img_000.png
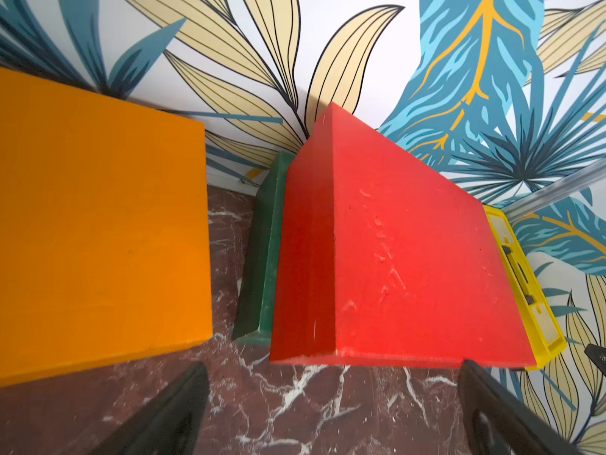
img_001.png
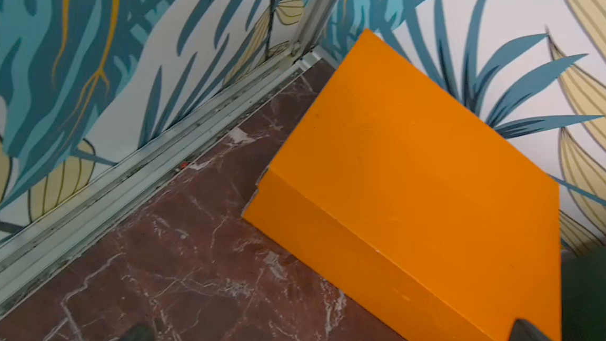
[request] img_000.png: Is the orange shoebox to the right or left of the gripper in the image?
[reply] Left.
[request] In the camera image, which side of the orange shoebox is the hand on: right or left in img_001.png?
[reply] Left.
